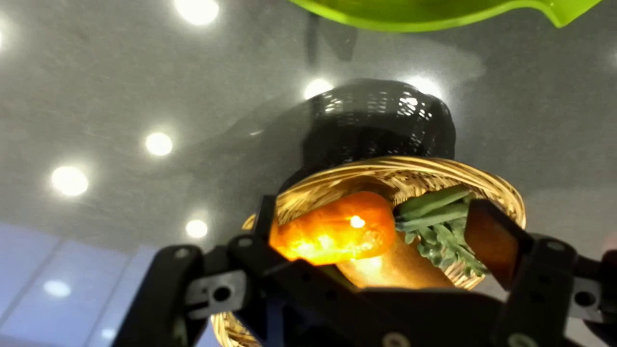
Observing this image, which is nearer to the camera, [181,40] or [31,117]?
[181,40]

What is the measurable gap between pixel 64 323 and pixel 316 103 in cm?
36.7

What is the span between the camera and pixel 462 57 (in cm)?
23.4

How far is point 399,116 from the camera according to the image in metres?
0.26

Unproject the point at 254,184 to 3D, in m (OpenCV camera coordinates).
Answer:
(-0.044, 0.009, 0.287)

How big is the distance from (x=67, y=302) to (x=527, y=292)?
1.383 feet

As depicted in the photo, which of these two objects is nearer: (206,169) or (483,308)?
(483,308)

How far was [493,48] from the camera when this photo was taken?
0.760ft

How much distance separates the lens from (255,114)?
251 mm

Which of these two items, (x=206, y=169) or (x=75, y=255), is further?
(x=75, y=255)

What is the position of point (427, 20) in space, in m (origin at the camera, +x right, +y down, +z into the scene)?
(0.046, -0.059, 0.136)

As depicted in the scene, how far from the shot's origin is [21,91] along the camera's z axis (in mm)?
237

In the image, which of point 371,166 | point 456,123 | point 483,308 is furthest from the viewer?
point 456,123

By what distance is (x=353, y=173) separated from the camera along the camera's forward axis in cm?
20.6

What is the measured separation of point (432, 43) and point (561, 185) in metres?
0.18

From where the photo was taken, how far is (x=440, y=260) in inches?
8.89

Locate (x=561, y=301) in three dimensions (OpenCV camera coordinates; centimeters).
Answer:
(6.0, 3.0, 8.4)

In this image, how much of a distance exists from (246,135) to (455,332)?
20.7 cm

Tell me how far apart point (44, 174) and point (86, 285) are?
134mm

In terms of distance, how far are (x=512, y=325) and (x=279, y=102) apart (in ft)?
0.66

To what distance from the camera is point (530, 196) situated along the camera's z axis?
30.4 cm

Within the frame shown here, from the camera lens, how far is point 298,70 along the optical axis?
0.23m

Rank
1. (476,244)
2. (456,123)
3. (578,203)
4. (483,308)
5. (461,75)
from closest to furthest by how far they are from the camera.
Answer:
1. (483,308)
2. (476,244)
3. (461,75)
4. (456,123)
5. (578,203)
